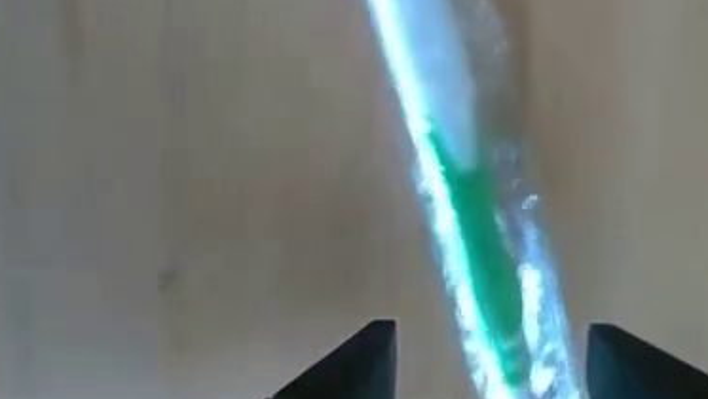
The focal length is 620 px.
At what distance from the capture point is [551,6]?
11.9cm

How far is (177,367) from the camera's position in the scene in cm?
11.3

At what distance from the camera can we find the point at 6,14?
0.325 feet

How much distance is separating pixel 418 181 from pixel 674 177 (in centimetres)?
6.2

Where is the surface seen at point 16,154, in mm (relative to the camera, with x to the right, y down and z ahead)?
(-51, -7, 102)

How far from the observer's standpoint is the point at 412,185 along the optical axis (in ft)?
0.386

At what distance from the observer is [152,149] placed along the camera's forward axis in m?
0.106

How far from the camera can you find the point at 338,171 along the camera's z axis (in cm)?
11.4

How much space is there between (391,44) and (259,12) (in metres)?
0.023

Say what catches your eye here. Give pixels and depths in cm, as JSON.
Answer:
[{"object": "brush", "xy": [469, 266], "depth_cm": 12.3}]

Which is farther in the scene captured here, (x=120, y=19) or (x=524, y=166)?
(x=524, y=166)

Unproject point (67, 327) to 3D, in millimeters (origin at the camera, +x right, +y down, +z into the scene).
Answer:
(-47, 22, 107)

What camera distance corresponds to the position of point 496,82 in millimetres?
119

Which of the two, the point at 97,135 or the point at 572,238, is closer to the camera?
the point at 97,135

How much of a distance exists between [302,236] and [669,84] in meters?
0.085

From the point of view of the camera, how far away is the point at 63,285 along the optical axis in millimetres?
106
